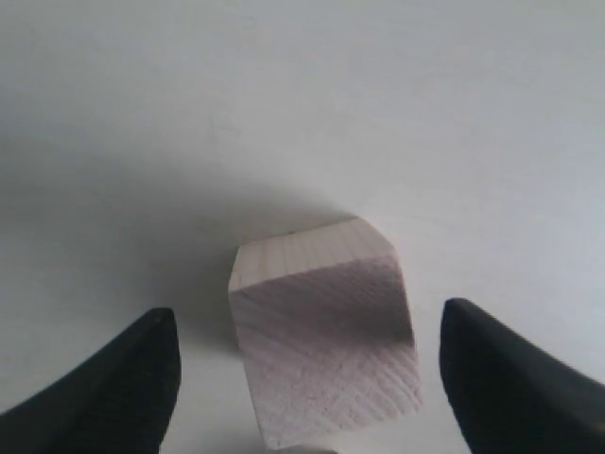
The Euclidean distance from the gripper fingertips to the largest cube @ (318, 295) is 11 mm.
